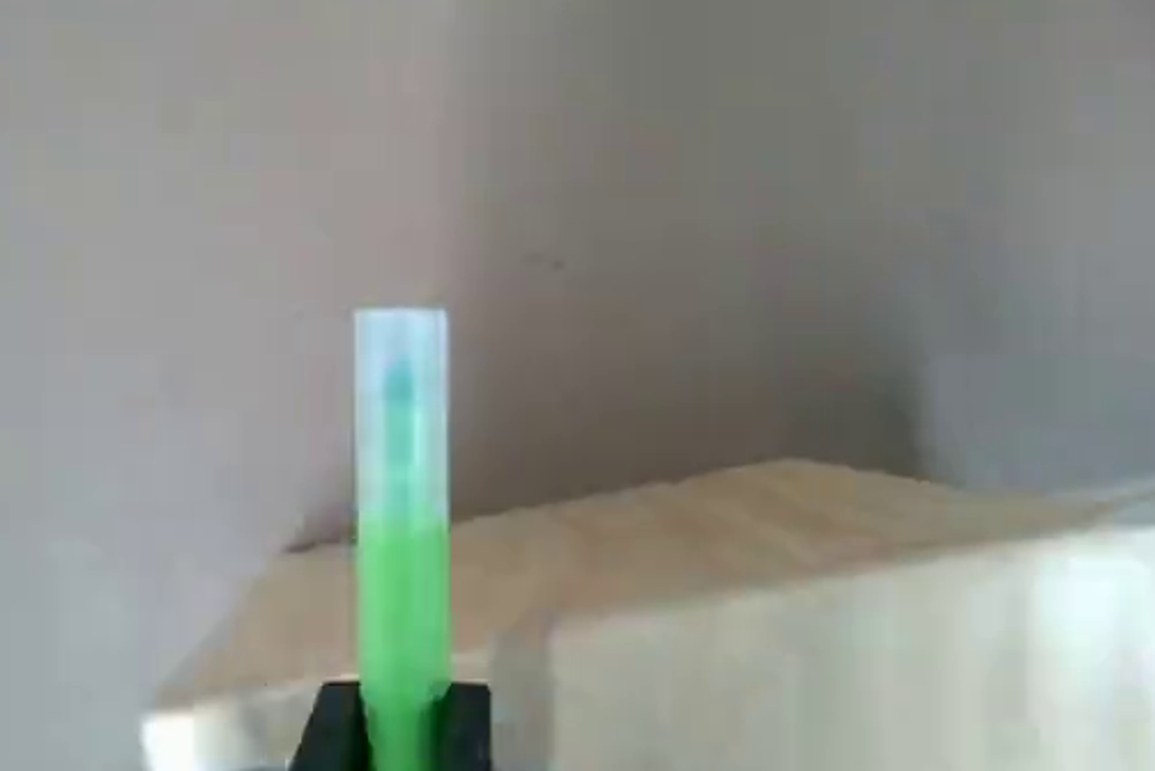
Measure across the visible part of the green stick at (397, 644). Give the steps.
Physical size ≈ 1.6 cm
Edge pixels: (355, 644), (449, 644)
Size in the image = 449 − 355 = 94 px
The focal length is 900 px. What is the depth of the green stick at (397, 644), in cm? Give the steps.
Depth = focal length × physical size / size in the image = 900 × 1.6 / 94 = 15.3 cm
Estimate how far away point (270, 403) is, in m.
0.430
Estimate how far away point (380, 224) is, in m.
0.427
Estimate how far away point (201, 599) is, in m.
0.434
